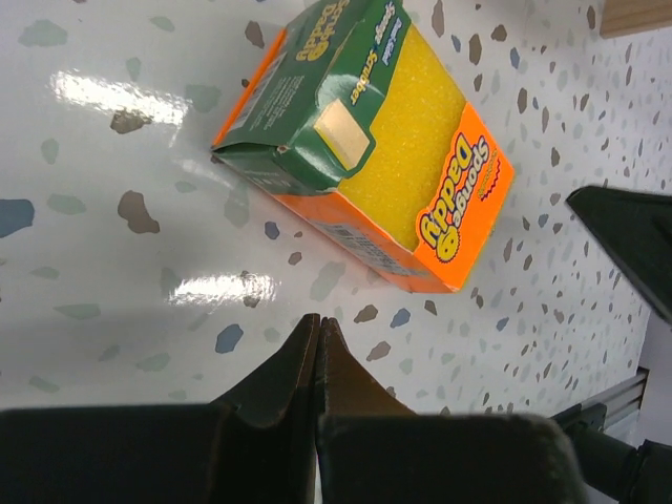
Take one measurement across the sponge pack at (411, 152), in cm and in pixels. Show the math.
Actual span ≈ 13.0 cm
Opposite edges: (269, 50), (496, 213)
Span in pixels = √((496 - 269)² + (213 - 50)²) = 279 px
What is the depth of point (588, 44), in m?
0.365
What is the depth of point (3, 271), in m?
0.140
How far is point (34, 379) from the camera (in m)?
0.151
